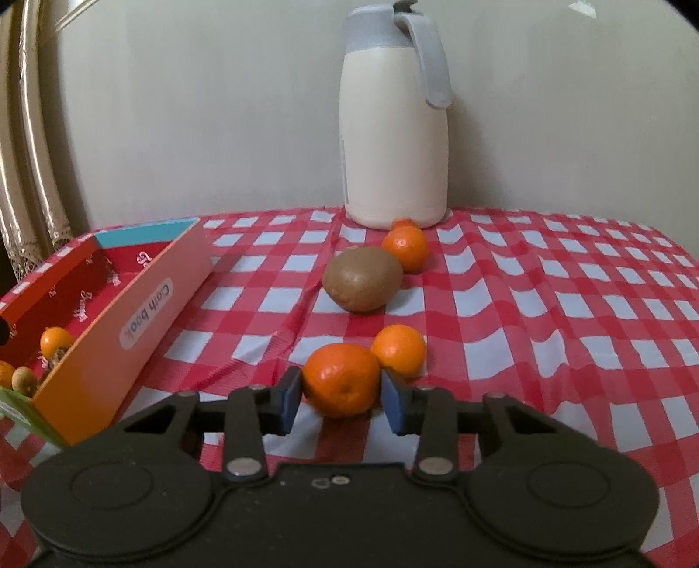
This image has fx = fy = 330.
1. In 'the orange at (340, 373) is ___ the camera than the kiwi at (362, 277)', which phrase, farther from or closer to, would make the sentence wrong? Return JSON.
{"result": "farther from"}
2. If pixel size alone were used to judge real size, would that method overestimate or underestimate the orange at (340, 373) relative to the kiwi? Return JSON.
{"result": "overestimate"}
